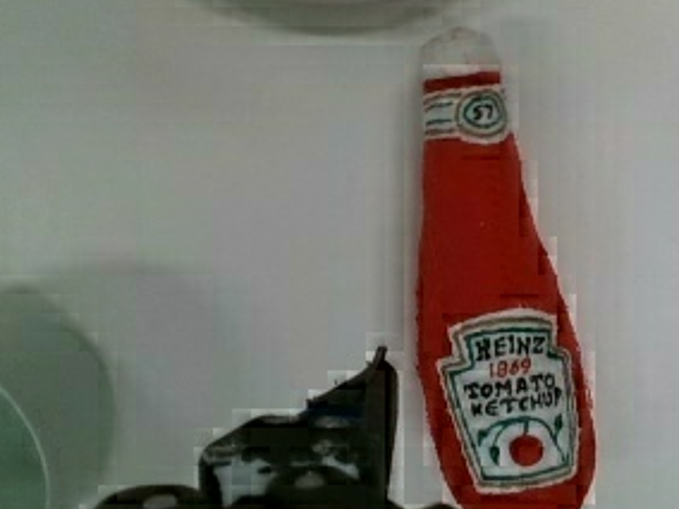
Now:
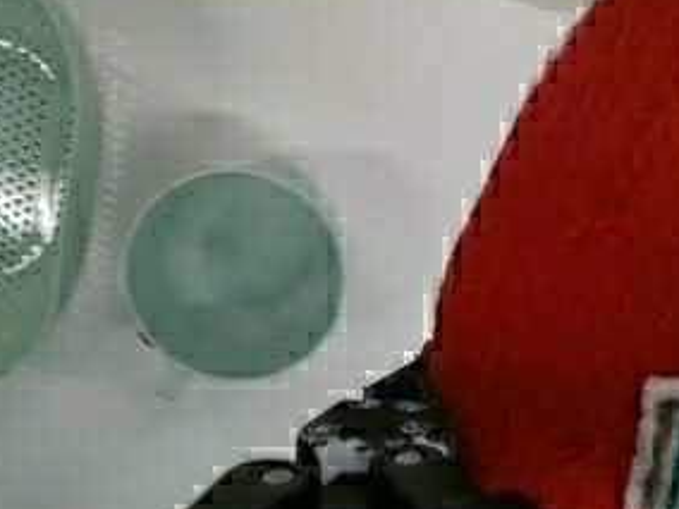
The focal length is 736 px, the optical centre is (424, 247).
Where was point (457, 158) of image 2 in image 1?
out of view
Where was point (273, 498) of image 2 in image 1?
on the gripper
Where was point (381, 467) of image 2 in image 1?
on the gripper
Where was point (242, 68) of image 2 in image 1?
out of view
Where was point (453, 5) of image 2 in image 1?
out of view
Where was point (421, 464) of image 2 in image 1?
on the gripper
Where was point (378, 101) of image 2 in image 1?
out of view
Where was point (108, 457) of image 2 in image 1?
out of view
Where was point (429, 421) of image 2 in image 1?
on the gripper
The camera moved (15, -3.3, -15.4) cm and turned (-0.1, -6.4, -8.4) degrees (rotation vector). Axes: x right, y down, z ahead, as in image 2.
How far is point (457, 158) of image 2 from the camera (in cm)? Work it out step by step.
In image 1: out of view, so can't triangulate
Depth by eye ≈ 46.3 cm
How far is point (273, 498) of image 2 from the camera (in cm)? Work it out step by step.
In image 1: it moves with the camera, so can't triangulate
Depth by eye ≈ 9.8 cm
